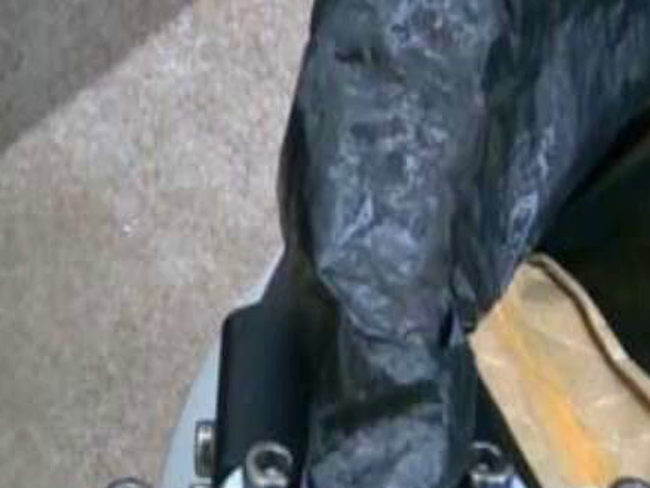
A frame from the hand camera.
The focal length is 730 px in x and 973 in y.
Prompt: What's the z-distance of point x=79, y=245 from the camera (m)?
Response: ~0.470 m

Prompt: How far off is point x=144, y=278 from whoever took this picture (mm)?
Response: ~476 mm

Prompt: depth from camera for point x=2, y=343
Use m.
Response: ~0.425 m

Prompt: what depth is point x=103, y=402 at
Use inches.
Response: ~17.0 in

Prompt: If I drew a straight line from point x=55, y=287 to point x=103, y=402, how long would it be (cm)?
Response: ~6.7 cm

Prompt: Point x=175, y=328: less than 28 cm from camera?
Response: nope

